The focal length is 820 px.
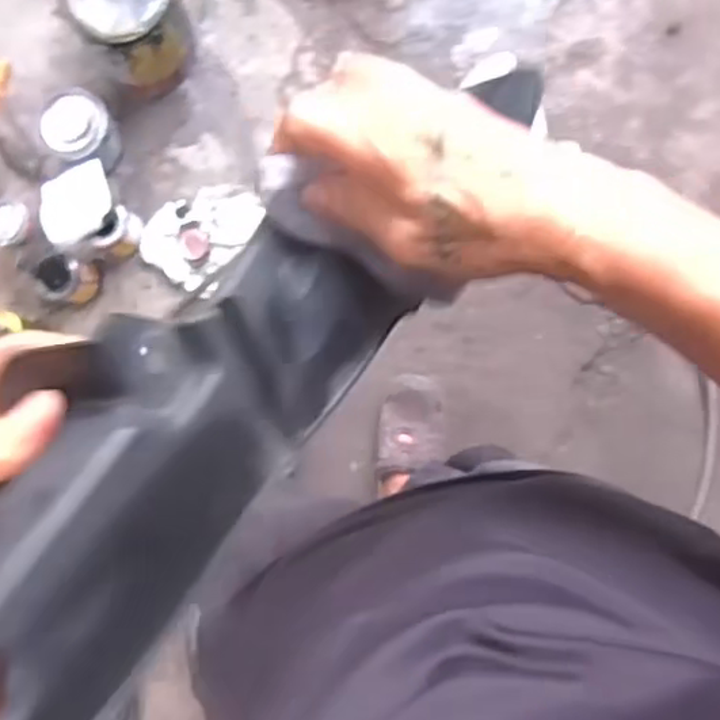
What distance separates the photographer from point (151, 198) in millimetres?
1353

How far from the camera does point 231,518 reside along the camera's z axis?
0.34 m

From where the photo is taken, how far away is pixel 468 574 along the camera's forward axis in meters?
0.37

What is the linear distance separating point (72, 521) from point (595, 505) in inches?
10.88

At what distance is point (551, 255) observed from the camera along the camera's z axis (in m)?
0.35

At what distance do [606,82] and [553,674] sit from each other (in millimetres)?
1202

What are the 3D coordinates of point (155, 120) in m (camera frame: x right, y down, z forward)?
(-0.348, -0.398, 1.349)

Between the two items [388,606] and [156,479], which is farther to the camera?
[388,606]

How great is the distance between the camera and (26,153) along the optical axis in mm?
1323

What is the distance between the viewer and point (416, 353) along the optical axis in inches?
57.28

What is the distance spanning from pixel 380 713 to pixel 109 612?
104mm

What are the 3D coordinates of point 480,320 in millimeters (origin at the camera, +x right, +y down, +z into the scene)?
(203, -66, 1487)

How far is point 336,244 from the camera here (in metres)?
0.38

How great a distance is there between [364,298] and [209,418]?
111mm

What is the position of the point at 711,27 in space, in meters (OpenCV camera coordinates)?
(0.520, -0.500, 1.334)

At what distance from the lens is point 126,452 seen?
11.29 inches

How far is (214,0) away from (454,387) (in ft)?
2.39

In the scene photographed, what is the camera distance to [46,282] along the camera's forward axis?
1186mm

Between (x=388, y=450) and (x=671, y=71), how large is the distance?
73.0 centimetres
